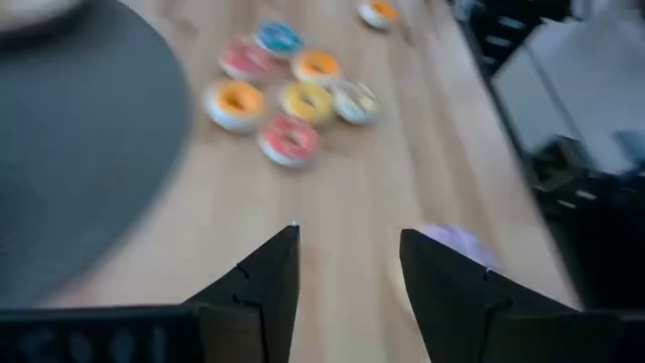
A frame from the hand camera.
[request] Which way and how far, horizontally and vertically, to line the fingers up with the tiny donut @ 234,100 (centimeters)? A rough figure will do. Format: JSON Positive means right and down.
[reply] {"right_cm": -9, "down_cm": -3}
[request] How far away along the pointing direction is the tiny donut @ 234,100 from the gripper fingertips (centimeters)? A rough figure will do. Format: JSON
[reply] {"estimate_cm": 19}
